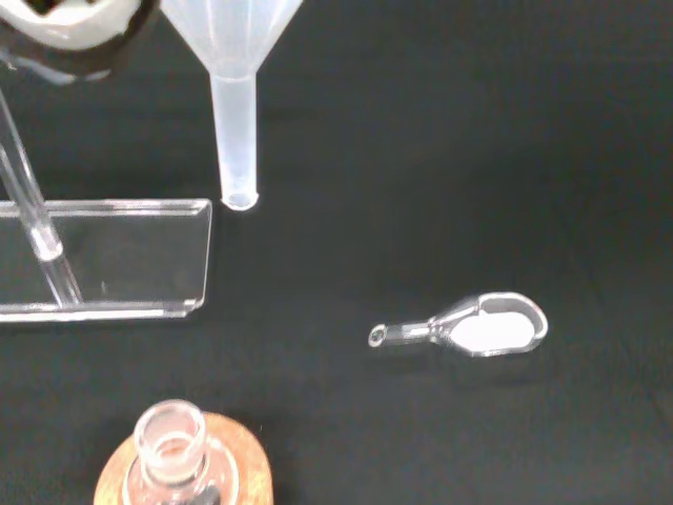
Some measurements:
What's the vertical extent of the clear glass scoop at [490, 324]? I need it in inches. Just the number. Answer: 1.1
